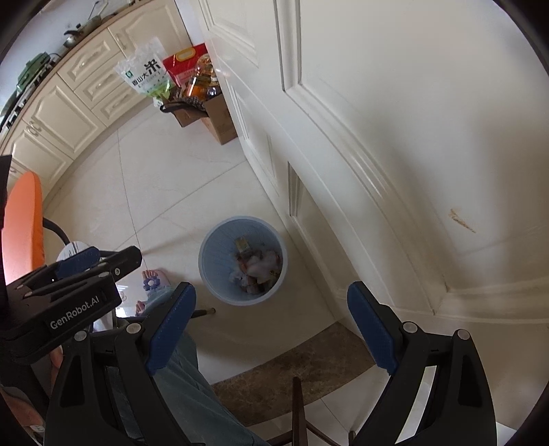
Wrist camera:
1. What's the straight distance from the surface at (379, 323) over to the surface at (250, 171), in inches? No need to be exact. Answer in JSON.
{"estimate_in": 35}
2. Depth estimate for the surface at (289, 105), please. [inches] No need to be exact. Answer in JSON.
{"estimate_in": 8}
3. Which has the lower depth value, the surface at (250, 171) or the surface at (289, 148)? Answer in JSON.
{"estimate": "surface at (289, 148)"}
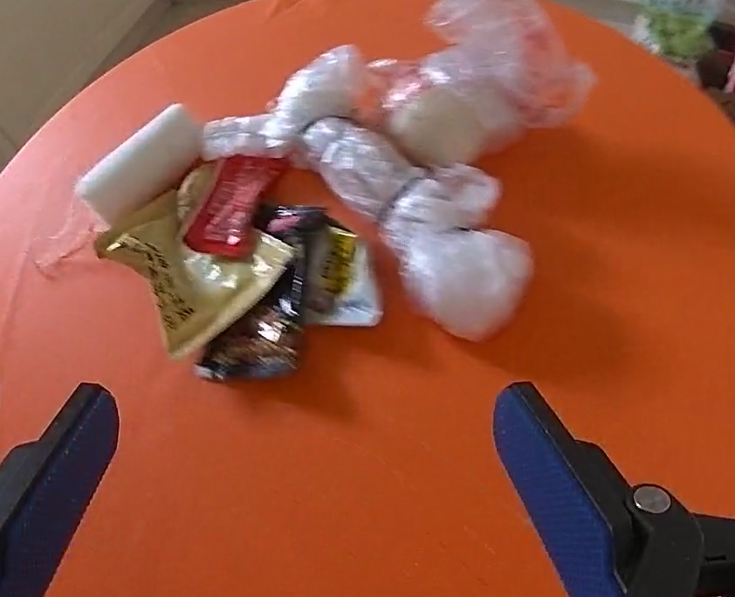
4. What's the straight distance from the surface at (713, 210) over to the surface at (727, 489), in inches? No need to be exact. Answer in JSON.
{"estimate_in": 5}
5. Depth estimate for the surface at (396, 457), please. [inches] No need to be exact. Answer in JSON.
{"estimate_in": 8}
